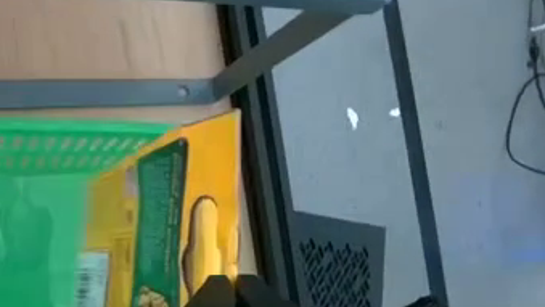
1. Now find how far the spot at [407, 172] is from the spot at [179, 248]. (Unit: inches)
About 61.7 inches.
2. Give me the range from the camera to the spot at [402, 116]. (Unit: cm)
Around 166.8 centimetres.
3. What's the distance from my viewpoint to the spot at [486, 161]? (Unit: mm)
1853 millimetres, roughly.
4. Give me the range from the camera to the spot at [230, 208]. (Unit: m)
Roughly 0.112 metres.
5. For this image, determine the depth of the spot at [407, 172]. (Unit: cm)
It's about 163.4 centimetres away.
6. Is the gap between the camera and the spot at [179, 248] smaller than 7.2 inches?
yes
